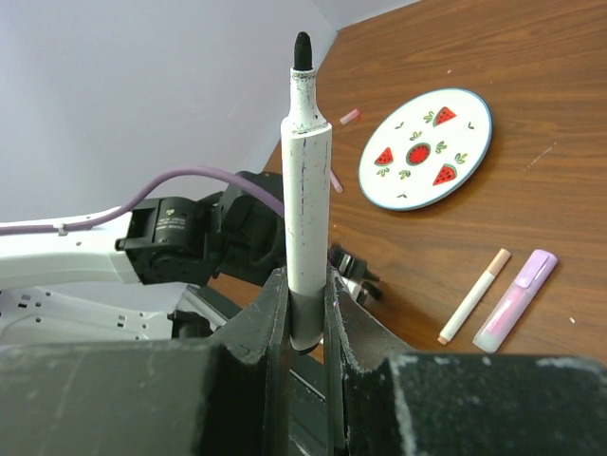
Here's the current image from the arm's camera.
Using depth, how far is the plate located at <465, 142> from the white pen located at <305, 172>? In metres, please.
That's roughly 0.468 metres.
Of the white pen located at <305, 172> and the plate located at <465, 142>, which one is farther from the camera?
The plate is the farther one.
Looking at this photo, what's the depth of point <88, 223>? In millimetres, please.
Depth: 352 millimetres.
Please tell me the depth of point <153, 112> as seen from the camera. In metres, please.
About 0.730 metres.
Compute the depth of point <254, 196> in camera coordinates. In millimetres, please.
Roughly 323 millimetres.
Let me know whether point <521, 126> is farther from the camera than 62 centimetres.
no
